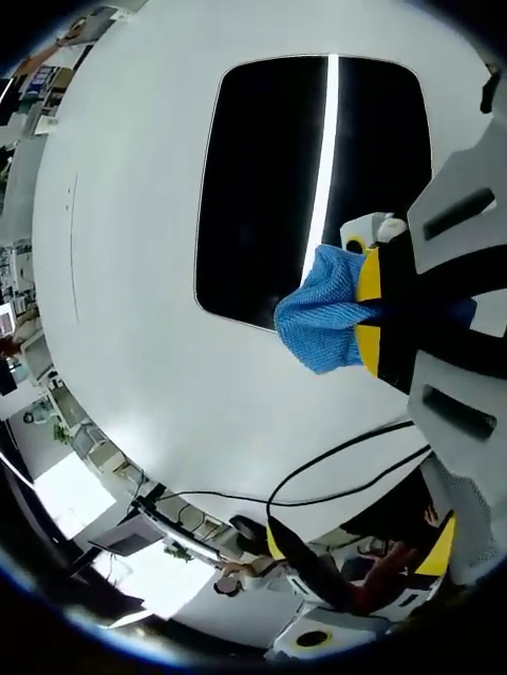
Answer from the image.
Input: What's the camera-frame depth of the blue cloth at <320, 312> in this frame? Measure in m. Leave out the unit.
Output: 0.109
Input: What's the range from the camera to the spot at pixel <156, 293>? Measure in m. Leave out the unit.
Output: 0.215
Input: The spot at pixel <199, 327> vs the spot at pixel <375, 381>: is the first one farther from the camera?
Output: yes
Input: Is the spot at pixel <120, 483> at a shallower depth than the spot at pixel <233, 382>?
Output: no
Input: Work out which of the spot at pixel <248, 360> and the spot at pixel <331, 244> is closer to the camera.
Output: spot at pixel <331, 244>
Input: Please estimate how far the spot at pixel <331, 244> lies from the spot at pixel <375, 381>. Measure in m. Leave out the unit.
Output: 0.103
